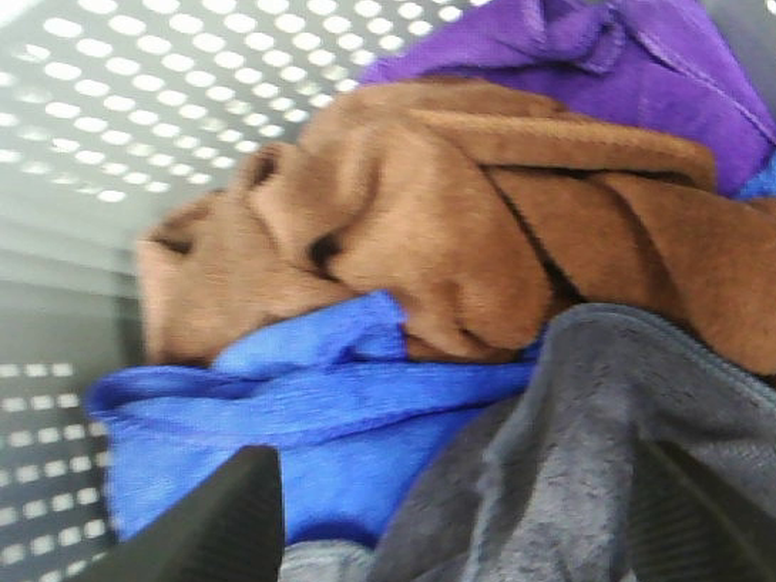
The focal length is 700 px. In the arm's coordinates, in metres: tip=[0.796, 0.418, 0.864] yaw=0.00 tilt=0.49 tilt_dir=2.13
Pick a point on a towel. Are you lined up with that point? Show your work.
Towel: at (612, 411)
Going straight down, the gripper lands at: (478, 472)
Gap right in the image ≈ 0.024 m
Gap up in the image ≈ 0.007 m
Image right, in the arm's axes = (cos(yaw), sin(yaw)) = (cos(0.00), sin(0.00)) = (1.000, 0.000)
Image up, in the arm's axes = (-sin(yaw), cos(yaw)) = (0.000, 1.000)
Move = gap right × image right + gap up × image up = 0.024 × (1.000, 0.000) + 0.007 × (0.000, 1.000) = (0.024, 0.007) m
New position = tip + move = (0.796, 0.418) + (0.024, 0.007) = (0.820, 0.425) m
Distance to move = √(0.024² + 0.007²) = 0.025 m
Lined up (within 0.02 m)? 0.025 ≥ 0.02, so no
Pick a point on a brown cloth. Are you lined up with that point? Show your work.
Brown cloth: at (470, 228)
Going straight down, the gripper lands at: (478, 472)
Gap right in the image ≈ -0.011 m
Gap up in the image ≈ 0.056 m
Image right, in the arm's axes = (cos(yaw), sin(yaw)) = (cos(0.00), sin(0.00)) = (1.000, 0.000)
Image up, in the arm's axes = (-sin(yaw), cos(yaw)) = (0.000, 1.000)
Move = gap right × image right + gap up × image up = -0.011 × (1.000, 0.000) + 0.056 × (0.000, 1.000) = (-0.011, 0.056) m
New position = tip + move = (0.796, 0.418) + (-0.011, 0.056) = (0.785, 0.474) m
Distance to move = √((-0.011)² + 0.056²) = 0.057 m
Lined up (within 0.02 m)? 0.057 ≥ 0.02, so no
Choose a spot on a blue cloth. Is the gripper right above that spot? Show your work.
Blue cloth: at (286, 411)
Going straight down, the gripper lands at: (478, 472)
Gap right in the image ≈ -0.061 m
Gap up in the image ≈ 0.007 m
Image right, in the arm's axes = (cos(yaw), sin(yaw)) = (cos(0.00), sin(0.00)) = (1.000, 0.000)
Image up, in the arm's axes = (-sin(yaw), cos(yaw)) = (0.000, 1.000)
Move = gap right × image right + gap up × image up = -0.061 × (1.000, 0.000) + 0.007 × (0.000, 1.000) = (-0.061, 0.007) m
New position = tip + move = (0.796, 0.418) + (-0.061, 0.007) = (0.735, 0.425) m
Distance to move = √((-0.061)² + 0.007²) = 0.061 m
Lined up (within 0.02 m)? 0.061 ≥ 0.02, so no
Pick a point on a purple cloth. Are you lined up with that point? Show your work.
Purple cloth: at (641, 71)
Going straight down, the gripper lands at: (478, 472)
Gap right in the image ≈ 0.032 m
Gap up in the image ≈ 0.114 m
Image right, in the arm's axes = (cos(yaw), sin(yaw)) = (cos(0.00), sin(0.00)) = (1.000, 0.000)
Image up, in the arm's axes = (-sin(yaw), cos(yaw)) = (0.000, 1.000)
Move = gap right × image right + gap up × image up = 0.032 × (1.000, 0.000) + 0.114 × (0.000, 1.000) = (0.032, 0.114) m
New position = tip + move = (0.796, 0.418) + (0.032, 0.114) = (0.828, 0.532) m
Distance to move = √(0.032² + 0.114²) = 0.118 m
Lined up (within 0.02 m)? 0.118 ≥ 0.02, so no
